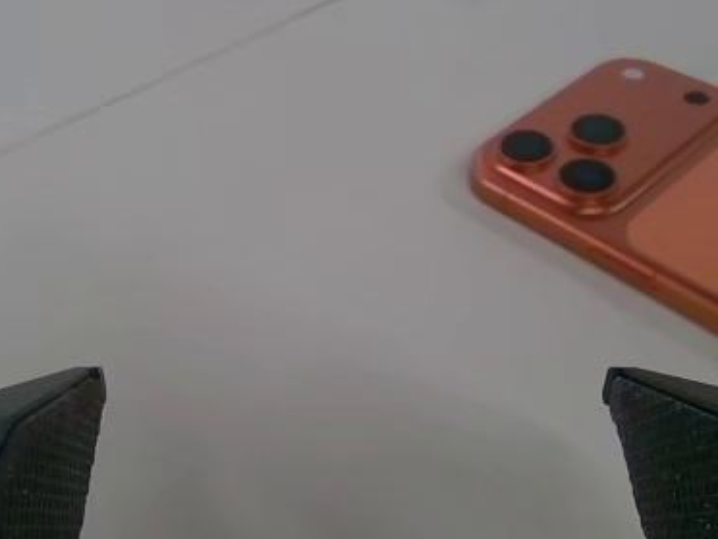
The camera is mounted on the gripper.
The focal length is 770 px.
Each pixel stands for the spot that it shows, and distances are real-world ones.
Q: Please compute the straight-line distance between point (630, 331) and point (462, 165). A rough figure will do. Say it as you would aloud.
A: seven centimetres
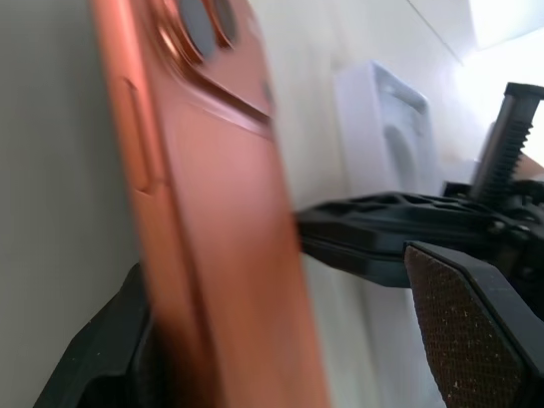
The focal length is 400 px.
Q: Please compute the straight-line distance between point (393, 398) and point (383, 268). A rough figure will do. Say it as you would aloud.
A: ten centimetres
